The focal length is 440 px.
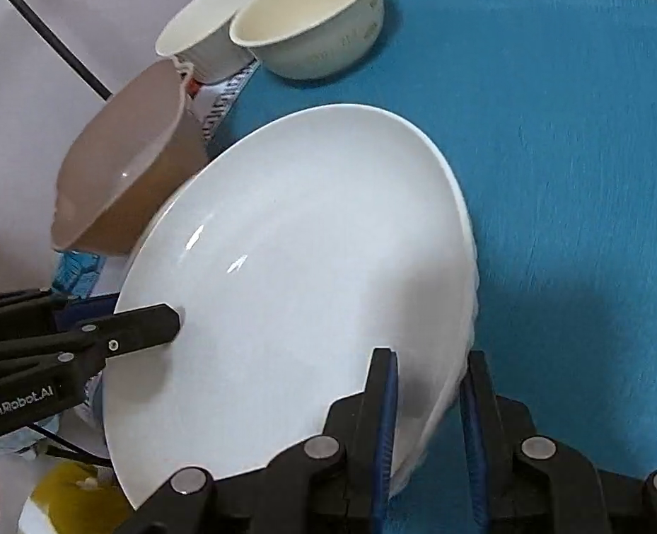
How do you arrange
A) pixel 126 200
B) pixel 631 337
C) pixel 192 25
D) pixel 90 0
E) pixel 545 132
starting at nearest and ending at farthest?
pixel 631 337 < pixel 545 132 < pixel 126 200 < pixel 192 25 < pixel 90 0

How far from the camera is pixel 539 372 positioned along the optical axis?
0.519ft

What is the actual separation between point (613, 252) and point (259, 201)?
159mm

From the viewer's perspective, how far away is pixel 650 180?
0.534ft

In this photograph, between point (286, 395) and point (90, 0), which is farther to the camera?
point (90, 0)

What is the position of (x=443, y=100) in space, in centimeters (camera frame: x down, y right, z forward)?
(-9.8, 6.5, 23.8)

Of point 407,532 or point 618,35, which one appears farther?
point 618,35

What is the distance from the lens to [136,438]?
15.7 cm

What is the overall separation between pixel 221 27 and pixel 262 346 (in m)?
0.276

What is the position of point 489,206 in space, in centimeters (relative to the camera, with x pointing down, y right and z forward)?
(-2.9, 7.7, 19.7)

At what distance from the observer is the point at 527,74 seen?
0.219 m

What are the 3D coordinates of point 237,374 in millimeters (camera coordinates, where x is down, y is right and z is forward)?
(42, -37, 168)

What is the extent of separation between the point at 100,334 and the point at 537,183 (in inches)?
8.15

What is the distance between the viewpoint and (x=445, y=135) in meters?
0.226

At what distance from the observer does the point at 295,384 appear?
6.12 inches

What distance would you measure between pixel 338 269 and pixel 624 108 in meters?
0.175

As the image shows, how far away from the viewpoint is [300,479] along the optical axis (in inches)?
2.77

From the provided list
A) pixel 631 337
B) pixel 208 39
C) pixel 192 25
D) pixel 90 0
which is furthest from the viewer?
pixel 90 0

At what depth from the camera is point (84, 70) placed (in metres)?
0.551

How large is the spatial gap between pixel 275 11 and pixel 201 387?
0.932ft

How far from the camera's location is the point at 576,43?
0.696ft

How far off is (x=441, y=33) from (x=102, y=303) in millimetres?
266

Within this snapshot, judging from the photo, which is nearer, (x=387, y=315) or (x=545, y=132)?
(x=387, y=315)
